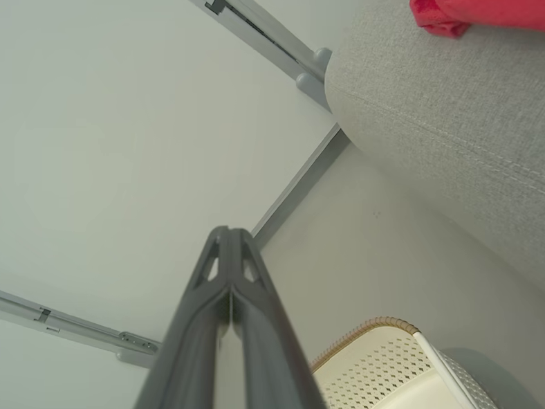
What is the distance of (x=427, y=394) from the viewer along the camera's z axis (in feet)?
1.640

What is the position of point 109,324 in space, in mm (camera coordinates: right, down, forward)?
(-533, 396, 1038)

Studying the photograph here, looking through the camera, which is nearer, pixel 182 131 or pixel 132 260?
pixel 182 131

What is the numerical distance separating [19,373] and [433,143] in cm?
100.5

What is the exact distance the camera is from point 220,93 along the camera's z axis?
800 mm

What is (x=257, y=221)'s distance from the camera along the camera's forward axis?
991mm

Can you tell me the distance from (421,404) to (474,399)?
0.177 m

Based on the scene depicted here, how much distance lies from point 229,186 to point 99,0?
20.46 inches

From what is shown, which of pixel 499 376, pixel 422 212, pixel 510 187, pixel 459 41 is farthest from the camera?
pixel 422 212

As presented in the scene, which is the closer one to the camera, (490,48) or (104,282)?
(490,48)

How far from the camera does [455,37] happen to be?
0.278 meters

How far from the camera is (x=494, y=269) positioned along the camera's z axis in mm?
535

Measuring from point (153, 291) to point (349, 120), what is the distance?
32.60 inches

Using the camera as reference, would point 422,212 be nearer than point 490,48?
No

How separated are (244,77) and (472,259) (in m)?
0.581

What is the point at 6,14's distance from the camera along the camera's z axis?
610 mm

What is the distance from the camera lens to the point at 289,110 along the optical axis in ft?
2.828

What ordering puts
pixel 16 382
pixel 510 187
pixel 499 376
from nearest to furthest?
pixel 510 187 → pixel 499 376 → pixel 16 382

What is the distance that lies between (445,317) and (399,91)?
0.382 m

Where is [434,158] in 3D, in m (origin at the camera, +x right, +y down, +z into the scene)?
(0.131, -0.038, 0.300)

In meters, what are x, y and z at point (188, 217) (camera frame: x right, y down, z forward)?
(-0.236, 0.038, 0.932)

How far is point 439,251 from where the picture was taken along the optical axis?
61.2cm

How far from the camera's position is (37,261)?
2.862 feet
